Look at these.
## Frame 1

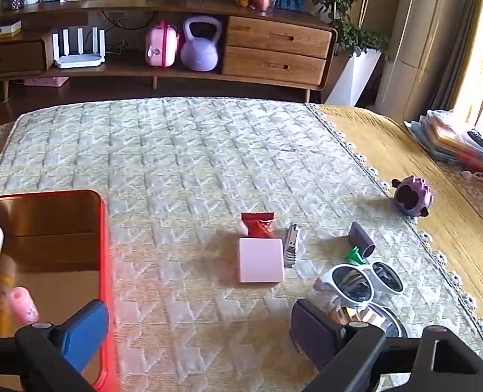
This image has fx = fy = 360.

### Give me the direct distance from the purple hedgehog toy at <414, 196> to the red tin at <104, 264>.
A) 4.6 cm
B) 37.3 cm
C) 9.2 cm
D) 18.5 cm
B

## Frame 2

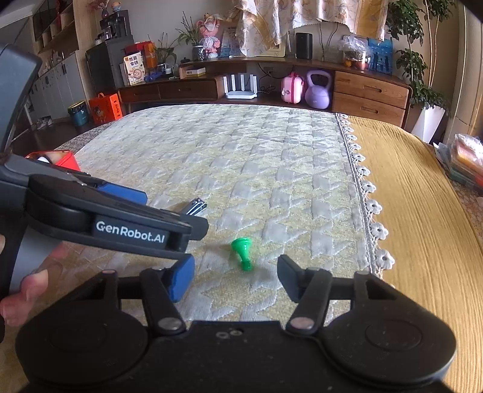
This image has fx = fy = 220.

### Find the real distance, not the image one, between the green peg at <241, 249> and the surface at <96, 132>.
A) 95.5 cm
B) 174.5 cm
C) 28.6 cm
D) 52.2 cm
D

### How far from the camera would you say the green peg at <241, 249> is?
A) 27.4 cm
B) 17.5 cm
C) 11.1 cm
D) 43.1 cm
B

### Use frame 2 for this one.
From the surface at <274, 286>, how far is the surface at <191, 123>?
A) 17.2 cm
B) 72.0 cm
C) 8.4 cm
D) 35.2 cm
D

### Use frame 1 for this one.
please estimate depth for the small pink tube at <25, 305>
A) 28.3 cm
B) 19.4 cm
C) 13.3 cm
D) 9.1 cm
B

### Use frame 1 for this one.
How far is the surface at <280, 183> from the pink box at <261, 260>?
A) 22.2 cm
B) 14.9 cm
B

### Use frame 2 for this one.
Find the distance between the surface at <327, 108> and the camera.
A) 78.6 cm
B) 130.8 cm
B

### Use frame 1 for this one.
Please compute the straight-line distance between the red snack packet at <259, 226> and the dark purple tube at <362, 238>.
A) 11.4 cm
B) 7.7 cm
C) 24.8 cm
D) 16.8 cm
A

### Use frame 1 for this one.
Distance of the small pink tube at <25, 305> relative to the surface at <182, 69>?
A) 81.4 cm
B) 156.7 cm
B

